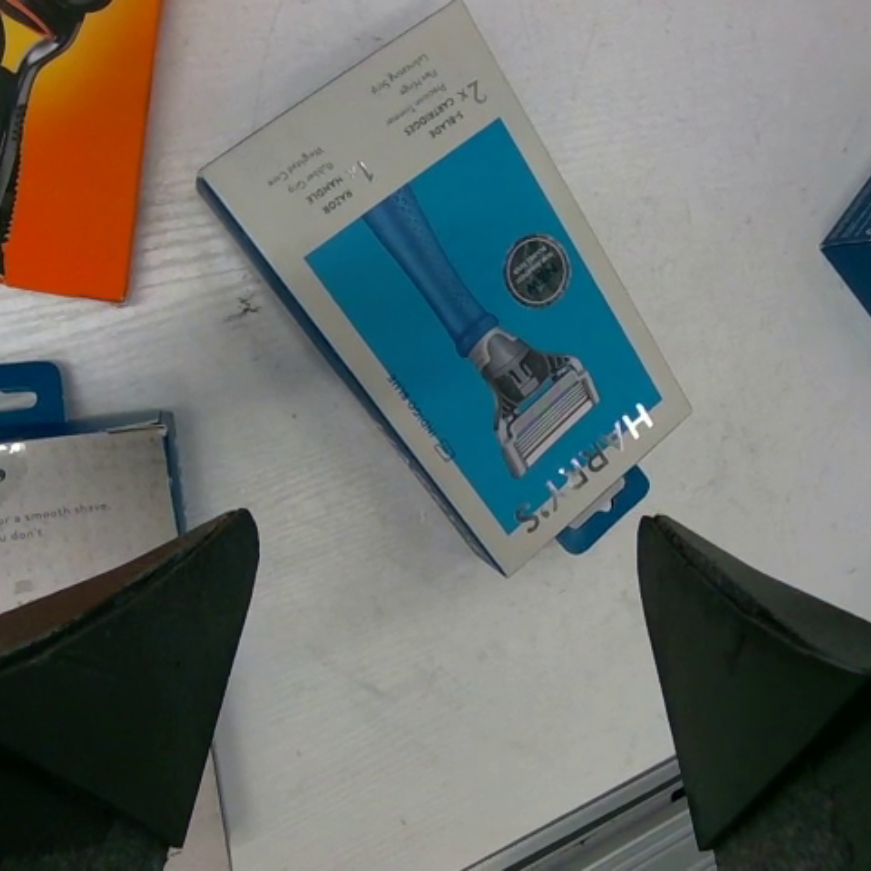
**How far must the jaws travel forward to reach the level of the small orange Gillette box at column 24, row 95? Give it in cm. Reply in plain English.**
I'd say 13.6 cm.

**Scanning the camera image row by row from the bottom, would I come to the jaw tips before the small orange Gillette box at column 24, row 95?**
Yes.

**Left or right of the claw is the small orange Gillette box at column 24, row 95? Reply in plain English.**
I'm going with left.

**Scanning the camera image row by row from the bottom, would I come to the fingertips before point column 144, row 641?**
No.

